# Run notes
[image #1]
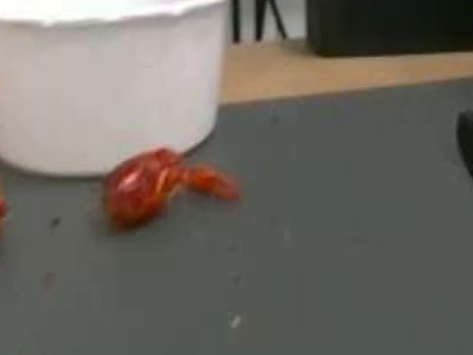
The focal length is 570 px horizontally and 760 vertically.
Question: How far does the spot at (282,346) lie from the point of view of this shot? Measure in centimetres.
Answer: approx. 25.0 centimeters

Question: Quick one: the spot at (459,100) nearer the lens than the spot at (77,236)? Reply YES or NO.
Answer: NO

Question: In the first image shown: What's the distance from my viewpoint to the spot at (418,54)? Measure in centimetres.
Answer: approx. 67.2 centimeters

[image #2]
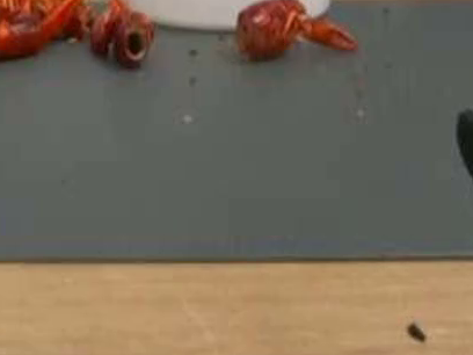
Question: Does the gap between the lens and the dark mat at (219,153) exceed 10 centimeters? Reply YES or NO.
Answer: YES

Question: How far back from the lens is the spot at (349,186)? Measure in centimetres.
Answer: approx. 24.2 centimeters

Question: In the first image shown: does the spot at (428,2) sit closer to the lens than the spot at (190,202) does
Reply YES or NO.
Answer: NO

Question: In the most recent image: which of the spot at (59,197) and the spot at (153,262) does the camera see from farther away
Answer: the spot at (59,197)

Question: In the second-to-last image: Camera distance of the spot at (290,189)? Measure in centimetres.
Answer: approx. 37.4 centimeters

